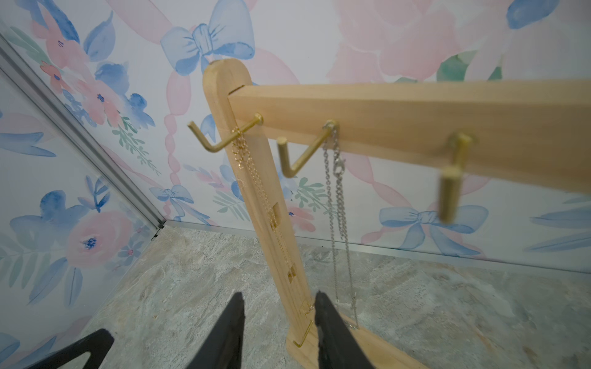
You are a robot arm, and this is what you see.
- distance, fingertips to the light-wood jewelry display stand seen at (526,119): 99 millimeters.
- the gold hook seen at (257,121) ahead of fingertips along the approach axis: 49 millimeters.
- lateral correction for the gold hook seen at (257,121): 14 millimeters to the left.
